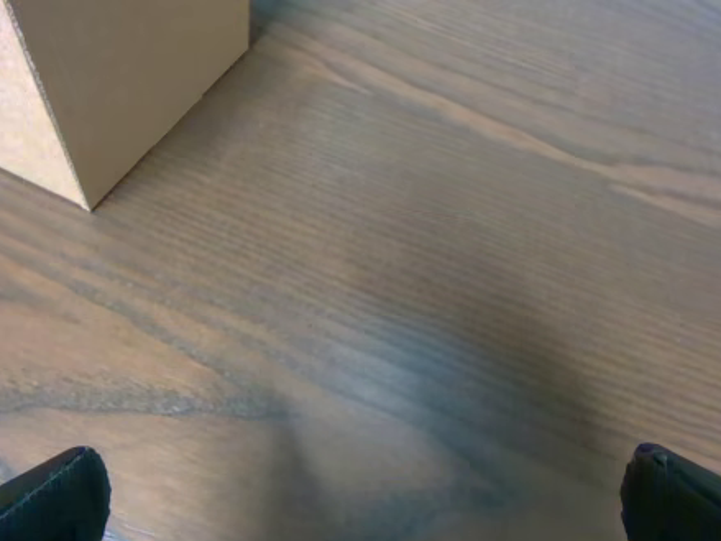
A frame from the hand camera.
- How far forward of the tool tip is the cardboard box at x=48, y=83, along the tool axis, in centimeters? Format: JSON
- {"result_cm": 11.3}
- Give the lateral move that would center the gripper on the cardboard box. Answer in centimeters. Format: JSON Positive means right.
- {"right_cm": -10.2}
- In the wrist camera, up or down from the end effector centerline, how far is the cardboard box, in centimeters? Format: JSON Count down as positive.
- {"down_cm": -6.2}
